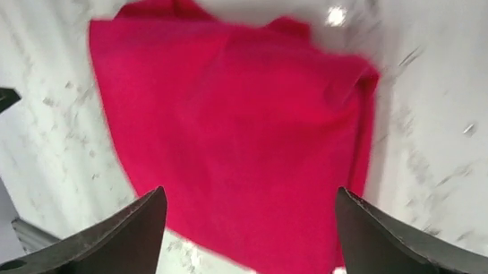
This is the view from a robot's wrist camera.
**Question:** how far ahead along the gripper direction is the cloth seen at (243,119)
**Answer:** Roughly 3.6 in ahead of the tips.

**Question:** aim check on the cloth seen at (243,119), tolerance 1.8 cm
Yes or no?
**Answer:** No.

